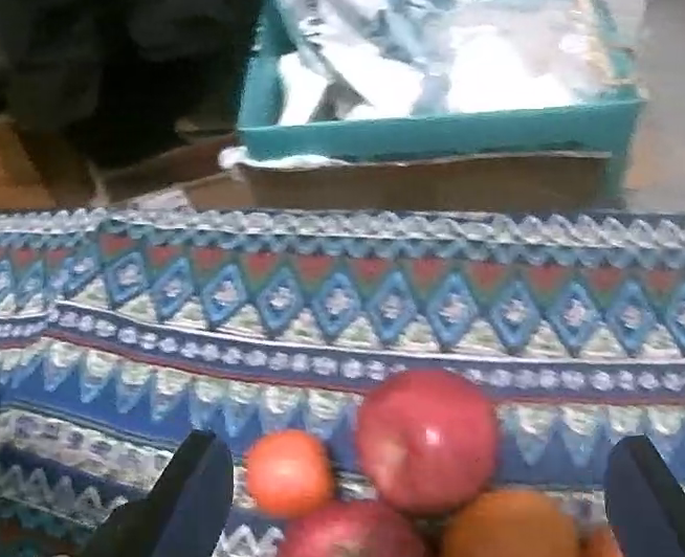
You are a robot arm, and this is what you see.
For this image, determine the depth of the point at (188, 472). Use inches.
About 4.0 inches

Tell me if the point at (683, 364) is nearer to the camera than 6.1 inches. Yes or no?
No

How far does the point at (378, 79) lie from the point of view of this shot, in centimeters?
About 57.4 centimeters

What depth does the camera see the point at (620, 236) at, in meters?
About 0.372 meters

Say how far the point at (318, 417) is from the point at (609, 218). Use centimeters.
About 21.4 centimeters

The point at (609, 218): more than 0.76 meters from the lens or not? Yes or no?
No

